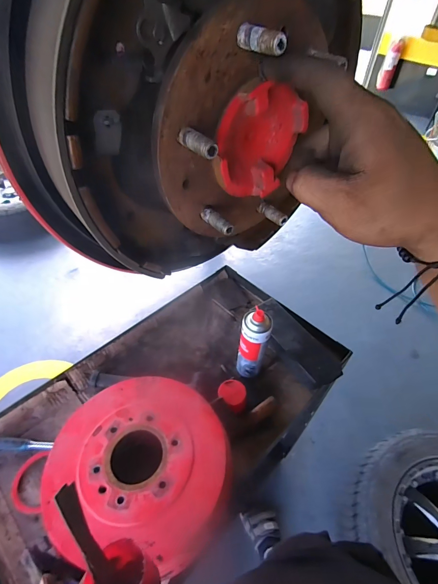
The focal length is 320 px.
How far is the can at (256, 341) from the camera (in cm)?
73.5
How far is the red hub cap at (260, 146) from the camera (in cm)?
25.5
